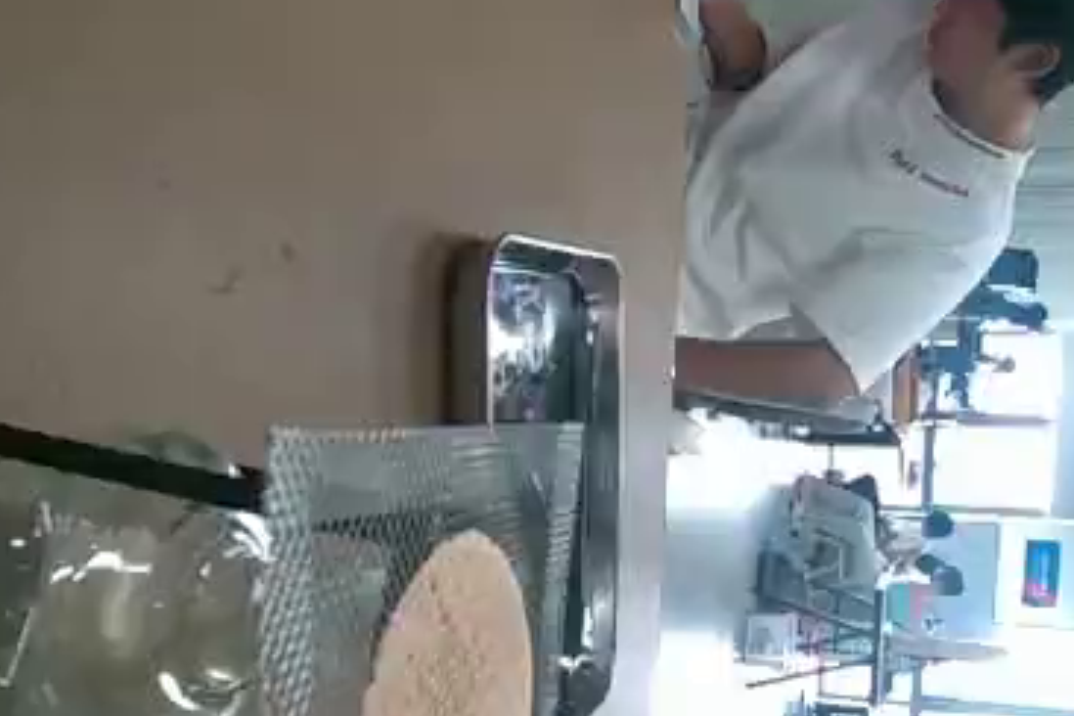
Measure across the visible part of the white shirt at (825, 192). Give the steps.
Real span ≈ 41.7 cm
Edge pixels: (762, 83), (913, 345)
Span in pixels = √((913 - 762)² + (345 - 83)²) = 302 px
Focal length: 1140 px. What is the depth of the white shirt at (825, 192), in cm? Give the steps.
Depth = focal length × real span / span in pixels = 1140 × 41.7 / 302 = 157.4 cm
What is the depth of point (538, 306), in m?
0.597
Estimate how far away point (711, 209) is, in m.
1.514
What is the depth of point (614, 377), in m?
0.677
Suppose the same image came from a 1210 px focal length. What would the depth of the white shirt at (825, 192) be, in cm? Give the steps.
Depth = focal length × real span / span in pixels = 1210 × 41.7 / 302 = 167.1 cm
